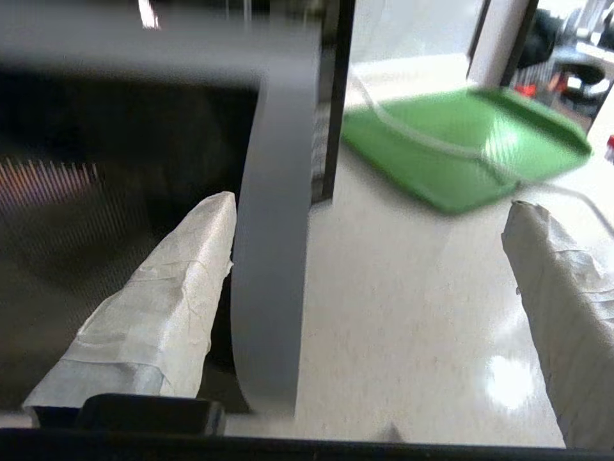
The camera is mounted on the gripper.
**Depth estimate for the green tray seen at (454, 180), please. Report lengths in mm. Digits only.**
586

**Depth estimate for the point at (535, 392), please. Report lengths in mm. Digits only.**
354

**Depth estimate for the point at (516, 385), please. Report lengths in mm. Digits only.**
359

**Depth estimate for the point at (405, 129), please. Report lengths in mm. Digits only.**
687

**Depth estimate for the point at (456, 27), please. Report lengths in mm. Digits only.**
796

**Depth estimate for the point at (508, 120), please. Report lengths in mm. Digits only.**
729

